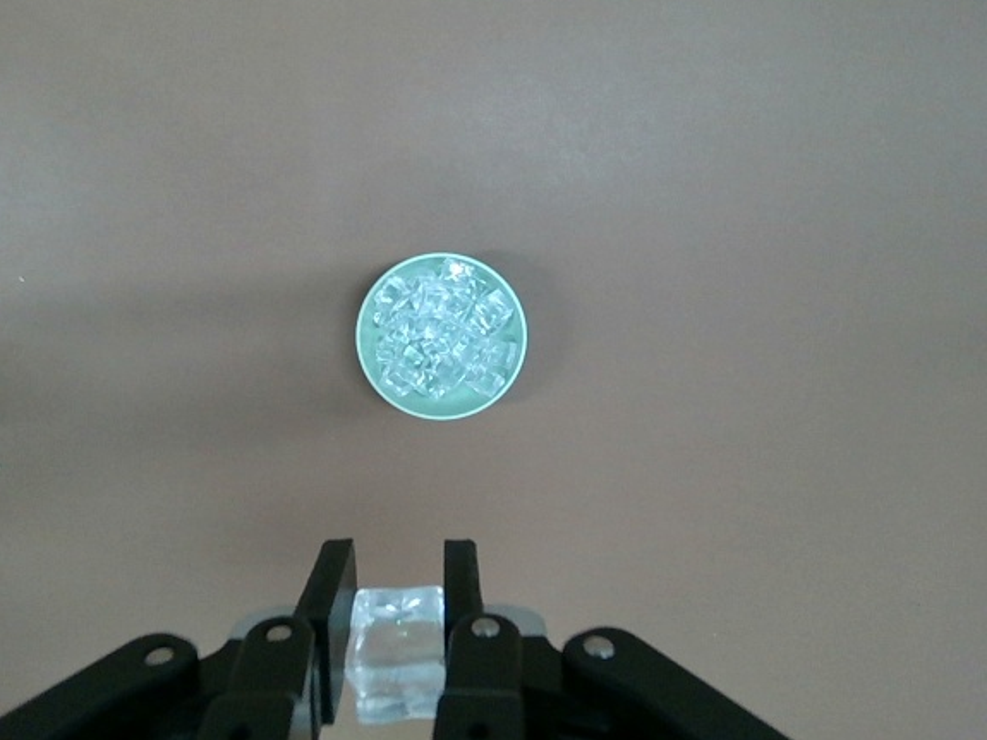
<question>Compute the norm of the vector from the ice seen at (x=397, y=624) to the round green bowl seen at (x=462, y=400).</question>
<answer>0.400 m</answer>
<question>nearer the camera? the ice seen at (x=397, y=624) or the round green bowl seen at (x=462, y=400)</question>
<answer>the ice</answer>
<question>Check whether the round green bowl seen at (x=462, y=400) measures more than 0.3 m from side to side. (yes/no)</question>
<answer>no</answer>
